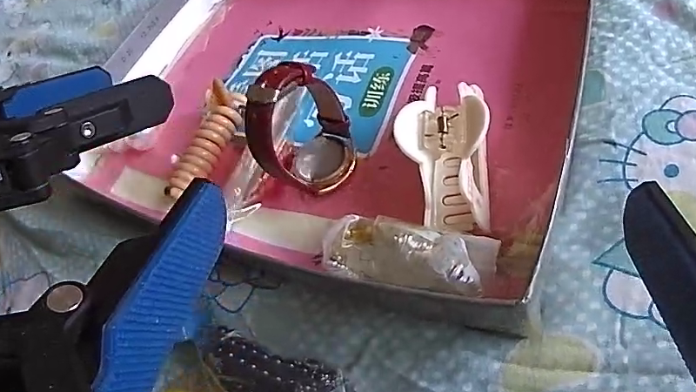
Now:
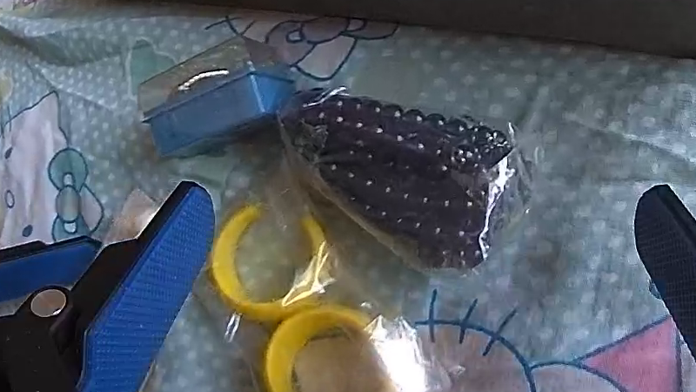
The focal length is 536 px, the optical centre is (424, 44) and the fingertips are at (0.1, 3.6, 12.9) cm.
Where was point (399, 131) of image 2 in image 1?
[266, 368]
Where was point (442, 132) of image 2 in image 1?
[292, 372]
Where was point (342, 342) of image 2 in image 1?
out of view
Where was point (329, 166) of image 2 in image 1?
[224, 382]
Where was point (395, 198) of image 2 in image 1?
out of view
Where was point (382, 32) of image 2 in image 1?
[272, 284]
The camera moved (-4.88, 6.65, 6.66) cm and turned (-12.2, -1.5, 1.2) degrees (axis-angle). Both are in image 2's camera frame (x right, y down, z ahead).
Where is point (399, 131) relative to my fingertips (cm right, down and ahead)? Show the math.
Same point in image 1: (266, 368)
Lens distortion: too large to triangulate
Depth ≈ 13.4 cm
Right of the camera = (x − centre x) × depth ÷ focal length = (399 − 424) × 13.4 ÷ 536 = -0.6 cm
Down from the camera = (y − centre y) × depth ÷ focal length = (131 − 44) × 13.4 ÷ 536 = 2.2 cm
Offset = (right, down, depth) − fingertips = (-0.6, 2.2, 13.4) − (0.1, 3.6, 12.9) = (-0.7, -1.4, 0.5) cm
Between the fingers? maybe
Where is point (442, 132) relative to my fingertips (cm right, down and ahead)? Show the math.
Same point in image 1: (292, 372)
Lens distortion: too large to triangulate
Depth ≈ 13.3 cm
Right of the camera = (x − centre x) × depth ÷ focal length = (442 − 424) × 13.3 ÷ 536 = 0.4 cm
Down from the camera = (y − centre y) × depth ÷ focal length = (132 − 44) × 13.3 ÷ 536 = 2.2 cm
Offset = (right, down, depth) − fingertips = (0.4, 2.2, 13.3) − (0.1, 3.6, 12.9) = (0.3, -1.4, 0.4) cm
Between the fingers? maybe
